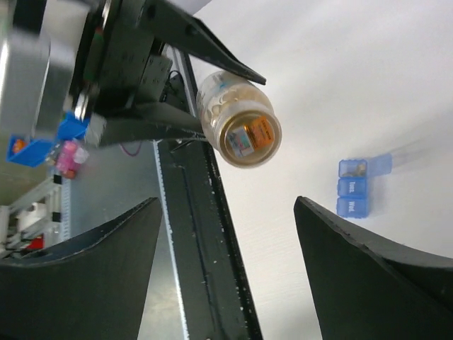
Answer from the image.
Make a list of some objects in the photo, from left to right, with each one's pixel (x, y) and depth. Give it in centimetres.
blue plastic bin: [35, 153]; 82.5 cm
pink plastic bottle: [72, 155]; 79.0 cm
blue plastic bin: [346, 207]; 39.2 cm
blue plastic bin: [351, 187]; 39.7 cm
blue plastic pill organizer: [352, 202]; 39.0 cm

